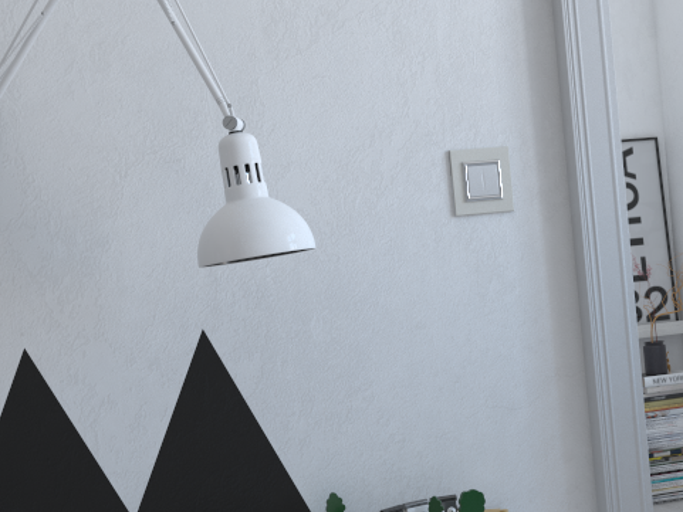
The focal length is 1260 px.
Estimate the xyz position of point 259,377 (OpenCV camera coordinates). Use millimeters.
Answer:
(-155, 232, 2386)

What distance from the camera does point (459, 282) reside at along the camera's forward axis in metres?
2.47

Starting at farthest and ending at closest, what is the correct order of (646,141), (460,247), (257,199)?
1. (646,141)
2. (460,247)
3. (257,199)

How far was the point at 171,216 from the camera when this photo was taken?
2.36 metres

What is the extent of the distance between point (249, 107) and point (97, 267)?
1.35 ft

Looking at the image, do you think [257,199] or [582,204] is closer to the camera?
[257,199]

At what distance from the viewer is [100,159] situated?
2340mm

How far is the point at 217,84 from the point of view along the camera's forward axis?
2164 millimetres

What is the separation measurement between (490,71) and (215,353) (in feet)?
2.54

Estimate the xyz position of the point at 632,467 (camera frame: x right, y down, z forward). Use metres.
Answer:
(0.59, 0.43, 2.49)

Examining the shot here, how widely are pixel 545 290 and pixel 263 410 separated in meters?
0.62

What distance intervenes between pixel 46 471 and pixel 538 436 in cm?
95

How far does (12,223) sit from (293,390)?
595 mm

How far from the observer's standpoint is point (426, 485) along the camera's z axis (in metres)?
2.45

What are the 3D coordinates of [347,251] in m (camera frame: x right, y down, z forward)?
(0.01, -0.01, 2.43)

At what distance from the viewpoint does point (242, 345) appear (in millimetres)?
2382

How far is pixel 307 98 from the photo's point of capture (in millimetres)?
2424

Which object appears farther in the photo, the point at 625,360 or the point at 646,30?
the point at 646,30

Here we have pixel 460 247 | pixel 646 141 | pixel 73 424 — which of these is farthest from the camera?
pixel 646 141

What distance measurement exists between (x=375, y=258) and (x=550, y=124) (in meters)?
0.45

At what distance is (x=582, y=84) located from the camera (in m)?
2.49

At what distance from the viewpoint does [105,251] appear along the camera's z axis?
2.34 metres
